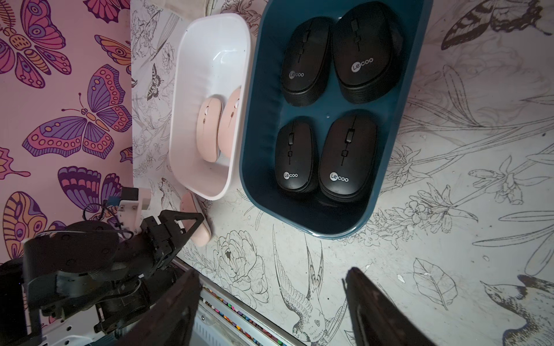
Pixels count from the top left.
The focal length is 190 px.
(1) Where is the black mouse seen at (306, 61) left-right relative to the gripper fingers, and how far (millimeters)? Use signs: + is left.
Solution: -40
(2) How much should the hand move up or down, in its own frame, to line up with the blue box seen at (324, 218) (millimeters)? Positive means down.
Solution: 61
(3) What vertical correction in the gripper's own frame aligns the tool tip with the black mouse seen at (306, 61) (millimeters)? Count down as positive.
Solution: -92
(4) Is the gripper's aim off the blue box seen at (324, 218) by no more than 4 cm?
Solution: No.
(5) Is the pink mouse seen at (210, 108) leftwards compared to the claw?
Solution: Yes.
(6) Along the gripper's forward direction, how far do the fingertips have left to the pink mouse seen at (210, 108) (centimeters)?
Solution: 30.4
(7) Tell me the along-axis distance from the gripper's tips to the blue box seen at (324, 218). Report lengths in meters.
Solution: 0.119
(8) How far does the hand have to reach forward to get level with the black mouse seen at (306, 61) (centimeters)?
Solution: 20.2
